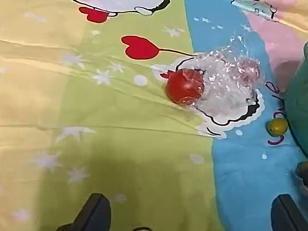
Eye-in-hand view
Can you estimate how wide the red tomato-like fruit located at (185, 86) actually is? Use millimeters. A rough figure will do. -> 35 mm
